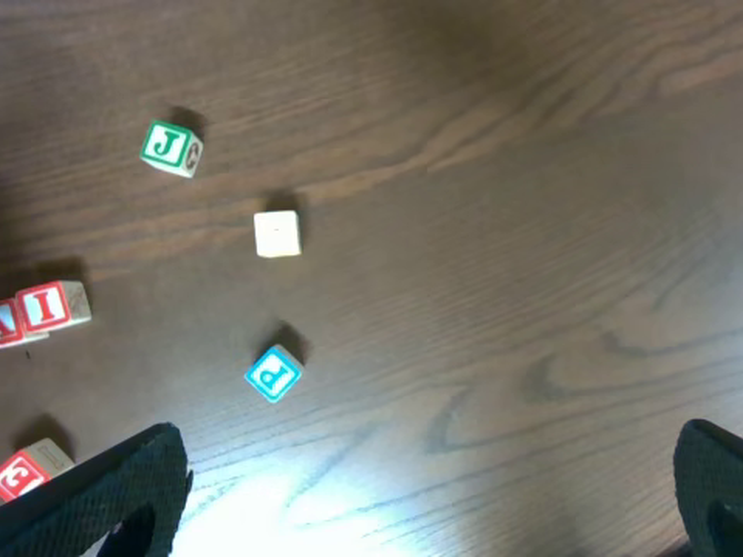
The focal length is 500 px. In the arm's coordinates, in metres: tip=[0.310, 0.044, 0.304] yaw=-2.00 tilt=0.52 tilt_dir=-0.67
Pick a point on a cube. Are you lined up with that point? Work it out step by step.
Cube: pixel (277, 223)
Spot straight below the gripper: (370, 349)
Gap right in the image ≈ -0.071 m
Gap up in the image ≈ 0.095 m
Image right, in the arm's axes = (cos(yaw), sin(yaw)) = (cos(-2.00), sin(-2.00)) = (-0.416, -0.909)
Image up, in the arm's axes = (-sin(yaw), cos(yaw)) = (0.909, -0.416)
Move = gap right × image right + gap up × image up = -0.071 × (-0.416, -0.909) + 0.095 × (0.909, -0.416) = (0.116, 0.025) m
Goal = tip + move = (0.310, 0.044) + (0.116, 0.025) = (0.426, 0.069) m
Length of the move = √(0.116² + 0.025²) = 0.119 m
Lined up (within 0.02 m)? 0.119 ≥ 0.02, so no
